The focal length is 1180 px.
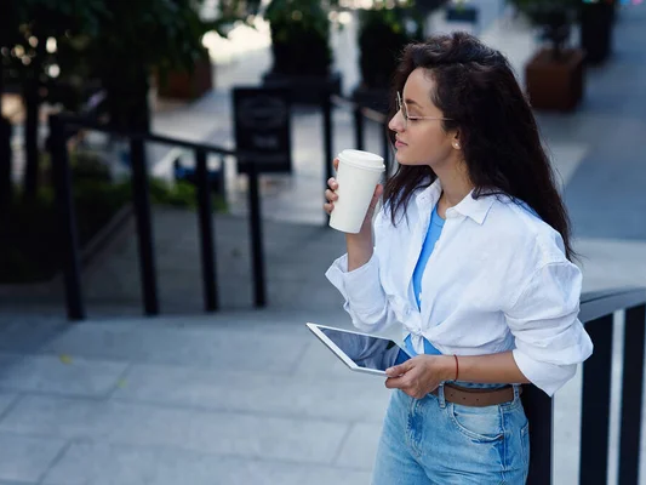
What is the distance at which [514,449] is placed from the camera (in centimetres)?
235

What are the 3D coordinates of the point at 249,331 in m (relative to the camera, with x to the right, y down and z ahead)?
(-0.34, 0.41, 5.42)

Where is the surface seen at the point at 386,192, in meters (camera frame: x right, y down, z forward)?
(0.14, -0.11, 2.54)

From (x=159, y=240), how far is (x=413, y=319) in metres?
6.35

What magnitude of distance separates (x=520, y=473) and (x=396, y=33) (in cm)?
1109

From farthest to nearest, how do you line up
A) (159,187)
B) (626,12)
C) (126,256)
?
(626,12), (159,187), (126,256)

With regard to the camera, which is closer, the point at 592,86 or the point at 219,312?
the point at 219,312

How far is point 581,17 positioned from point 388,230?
14.7m

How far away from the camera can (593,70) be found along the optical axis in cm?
1681

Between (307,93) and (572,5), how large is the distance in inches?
141

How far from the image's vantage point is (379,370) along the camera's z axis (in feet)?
7.67

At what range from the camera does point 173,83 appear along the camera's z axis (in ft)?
53.1

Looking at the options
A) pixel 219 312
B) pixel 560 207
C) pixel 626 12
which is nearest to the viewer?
pixel 560 207

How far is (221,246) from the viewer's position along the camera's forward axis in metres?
8.64

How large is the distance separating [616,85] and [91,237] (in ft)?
31.2

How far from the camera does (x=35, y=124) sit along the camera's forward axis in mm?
8670

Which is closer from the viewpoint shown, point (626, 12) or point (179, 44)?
point (179, 44)

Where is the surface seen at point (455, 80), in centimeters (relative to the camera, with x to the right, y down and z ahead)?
(25, -31, 223)

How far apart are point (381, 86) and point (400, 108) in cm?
1165

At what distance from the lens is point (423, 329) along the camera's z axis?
7.72 feet

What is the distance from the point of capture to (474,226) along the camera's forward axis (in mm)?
2261

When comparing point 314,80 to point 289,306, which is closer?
point 289,306

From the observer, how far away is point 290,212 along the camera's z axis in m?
11.3
